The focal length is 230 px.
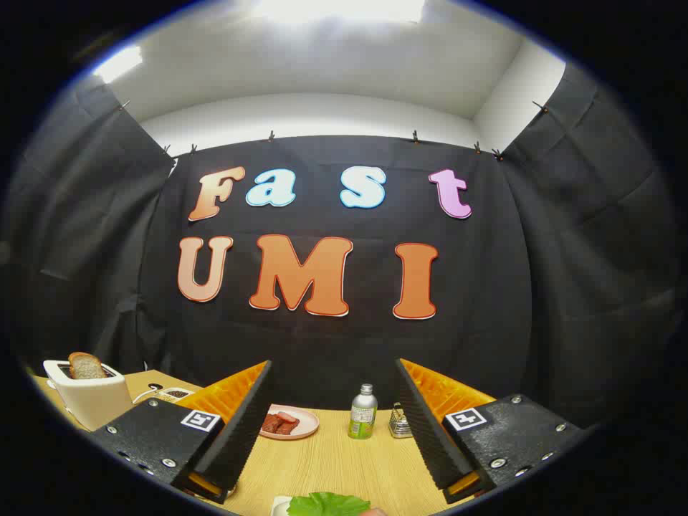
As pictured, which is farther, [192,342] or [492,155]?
[492,155]

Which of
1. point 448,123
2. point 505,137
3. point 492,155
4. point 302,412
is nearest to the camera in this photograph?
point 302,412

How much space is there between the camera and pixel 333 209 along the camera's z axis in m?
0.923

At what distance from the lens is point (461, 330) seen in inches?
29.53

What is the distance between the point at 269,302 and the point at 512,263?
3.247 ft

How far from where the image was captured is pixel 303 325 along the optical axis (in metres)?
0.785

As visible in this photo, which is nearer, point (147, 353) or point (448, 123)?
point (147, 353)

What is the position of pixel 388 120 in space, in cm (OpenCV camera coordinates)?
(33.3, -118.4, 144.9)

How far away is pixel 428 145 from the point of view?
104.0cm

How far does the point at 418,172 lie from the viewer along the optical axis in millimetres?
973

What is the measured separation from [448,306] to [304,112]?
1739 millimetres

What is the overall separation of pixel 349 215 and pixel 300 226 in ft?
0.650

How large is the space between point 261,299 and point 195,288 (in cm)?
33.5

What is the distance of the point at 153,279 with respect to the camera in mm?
881

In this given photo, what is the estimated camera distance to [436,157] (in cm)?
101.1

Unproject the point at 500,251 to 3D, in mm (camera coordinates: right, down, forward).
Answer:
(651, -40, 824)

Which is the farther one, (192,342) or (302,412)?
(192,342)

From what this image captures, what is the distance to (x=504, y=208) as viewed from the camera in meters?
0.880

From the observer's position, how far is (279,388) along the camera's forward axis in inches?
28.03

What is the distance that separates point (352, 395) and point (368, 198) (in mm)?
870

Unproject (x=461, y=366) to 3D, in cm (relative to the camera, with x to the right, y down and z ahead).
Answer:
(44.0, 45.3, 70.2)

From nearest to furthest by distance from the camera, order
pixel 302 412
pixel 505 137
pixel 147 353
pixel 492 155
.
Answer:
1. pixel 302 412
2. pixel 147 353
3. pixel 492 155
4. pixel 505 137

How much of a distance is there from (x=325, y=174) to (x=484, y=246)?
770mm
